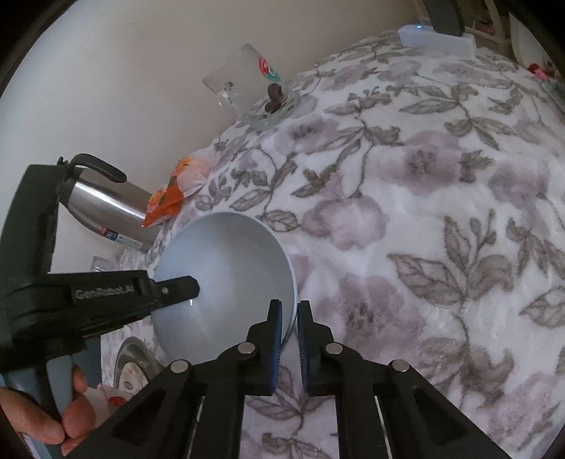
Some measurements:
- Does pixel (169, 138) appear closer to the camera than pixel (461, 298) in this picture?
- No.
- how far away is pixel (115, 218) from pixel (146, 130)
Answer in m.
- Approximately 0.199 meters.
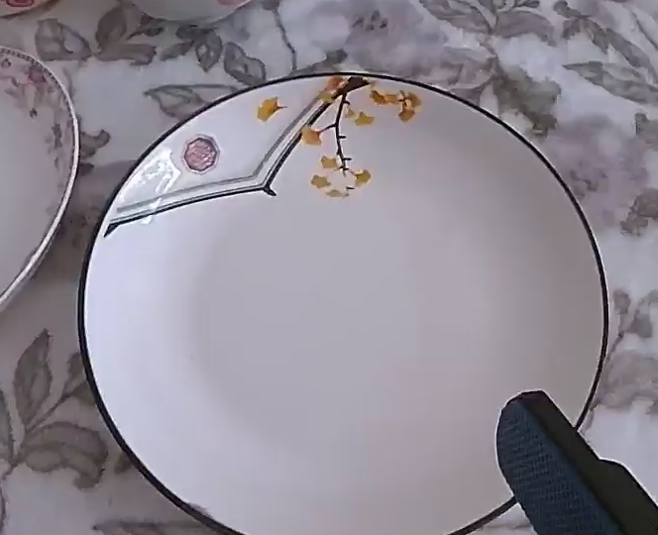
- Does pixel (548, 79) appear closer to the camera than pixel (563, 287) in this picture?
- No.
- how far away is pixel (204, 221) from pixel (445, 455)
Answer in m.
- Approximately 0.126 meters.
